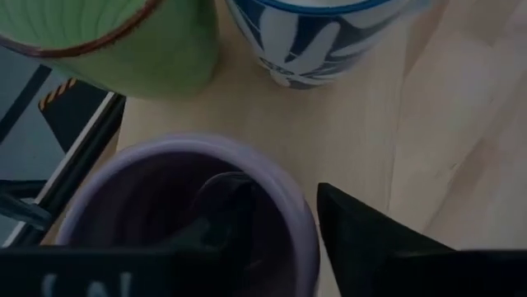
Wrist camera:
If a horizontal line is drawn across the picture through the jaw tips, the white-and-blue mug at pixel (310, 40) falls above it.
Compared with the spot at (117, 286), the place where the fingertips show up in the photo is higher.
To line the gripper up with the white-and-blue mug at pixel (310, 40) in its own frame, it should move 0.01 metres to the right and 0.06 metres up.
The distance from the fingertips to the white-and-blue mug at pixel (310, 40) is 0.06 metres.
